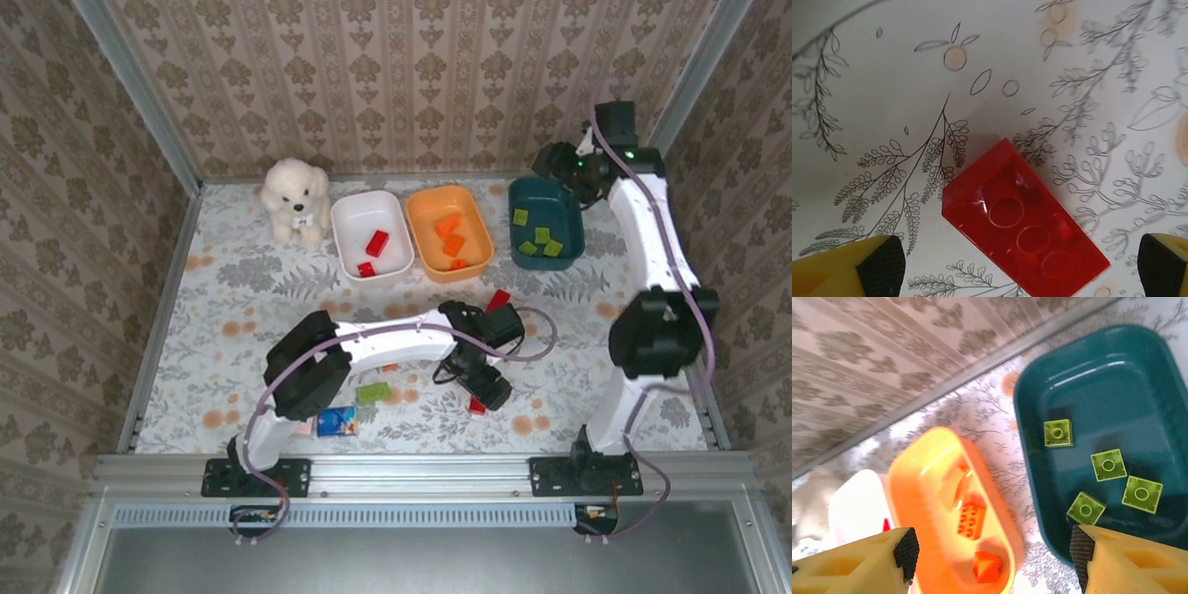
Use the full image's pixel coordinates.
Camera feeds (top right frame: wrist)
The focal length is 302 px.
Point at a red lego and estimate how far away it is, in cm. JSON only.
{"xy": [1024, 236], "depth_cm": 10.8}
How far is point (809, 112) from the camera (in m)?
0.101
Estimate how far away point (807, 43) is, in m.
0.096
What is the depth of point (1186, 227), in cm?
15.3
